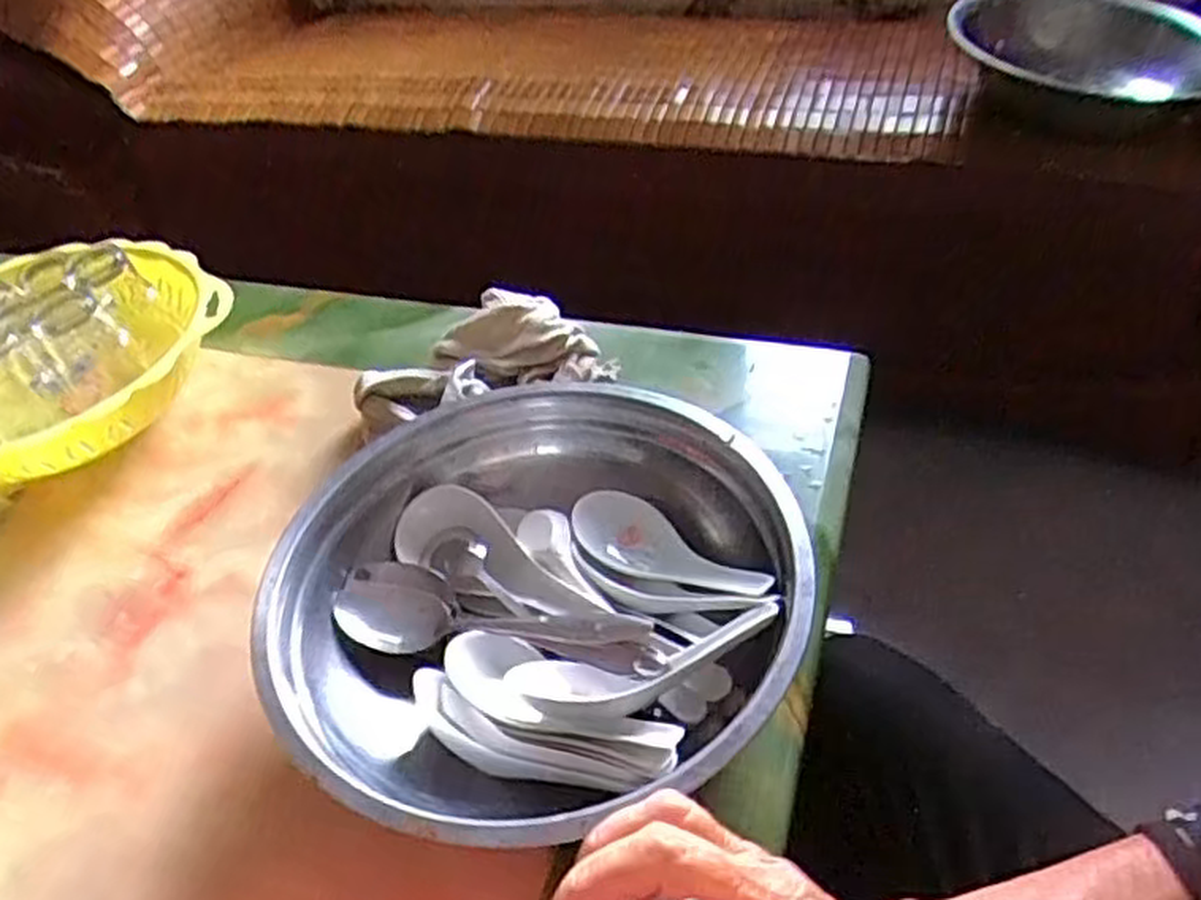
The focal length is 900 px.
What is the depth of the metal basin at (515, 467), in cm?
45.3
